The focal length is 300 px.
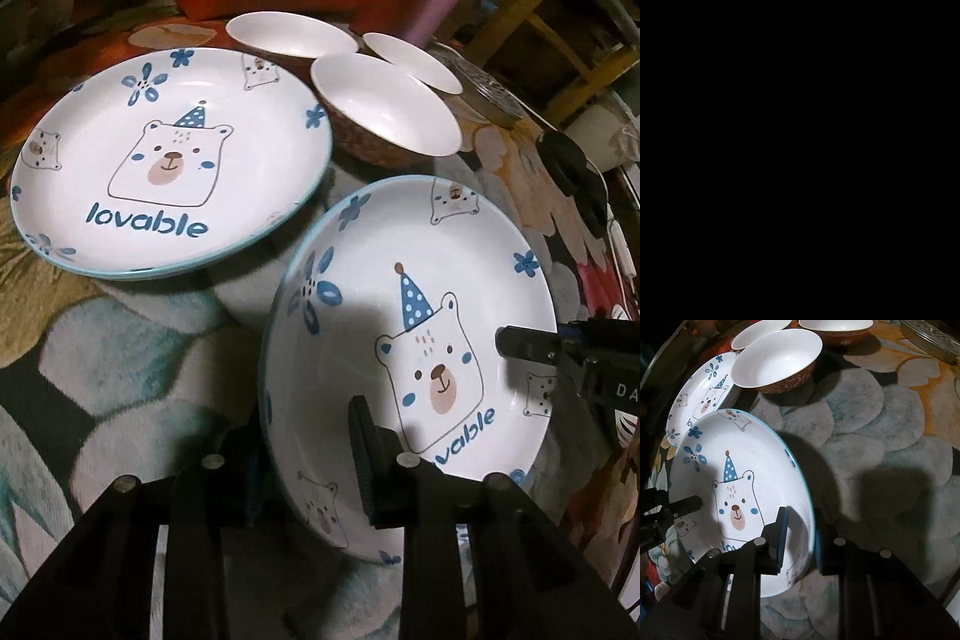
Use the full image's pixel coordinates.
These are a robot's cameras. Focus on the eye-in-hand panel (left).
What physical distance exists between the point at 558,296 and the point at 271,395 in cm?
31.6

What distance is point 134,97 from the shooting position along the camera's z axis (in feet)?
0.464

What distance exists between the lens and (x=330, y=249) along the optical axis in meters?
0.121

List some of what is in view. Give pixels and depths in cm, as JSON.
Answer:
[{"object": "round metal lid", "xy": [485, 93], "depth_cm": 27.7}]

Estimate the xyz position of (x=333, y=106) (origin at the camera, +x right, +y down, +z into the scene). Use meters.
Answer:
(0.008, -0.120, 0.140)

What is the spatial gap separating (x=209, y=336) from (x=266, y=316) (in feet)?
0.098

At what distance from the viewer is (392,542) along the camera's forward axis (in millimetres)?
106

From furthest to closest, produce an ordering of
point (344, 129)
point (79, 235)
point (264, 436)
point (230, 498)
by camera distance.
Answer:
point (344, 129) > point (79, 235) > point (264, 436) > point (230, 498)

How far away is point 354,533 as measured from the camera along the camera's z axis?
10.2 cm

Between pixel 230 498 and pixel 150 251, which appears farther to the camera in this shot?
pixel 150 251

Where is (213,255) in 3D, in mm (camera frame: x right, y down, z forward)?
(-40, -24, 108)

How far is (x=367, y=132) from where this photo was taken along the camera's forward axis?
0.473 feet

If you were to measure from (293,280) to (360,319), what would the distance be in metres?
0.046

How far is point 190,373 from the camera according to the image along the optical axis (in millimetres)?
131

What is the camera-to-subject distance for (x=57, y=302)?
0.377 feet

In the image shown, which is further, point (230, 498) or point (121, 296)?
point (121, 296)

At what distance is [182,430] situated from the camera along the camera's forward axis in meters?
0.123

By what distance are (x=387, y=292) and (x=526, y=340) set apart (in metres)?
0.094
